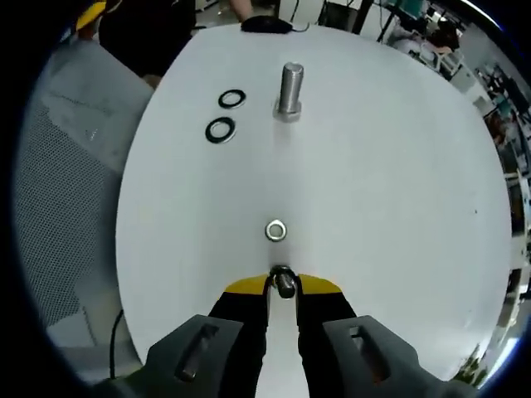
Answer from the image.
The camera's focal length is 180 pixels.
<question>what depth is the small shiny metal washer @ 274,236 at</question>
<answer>15.4 cm</answer>
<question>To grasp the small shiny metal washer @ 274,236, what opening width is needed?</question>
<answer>1.9 cm</answer>
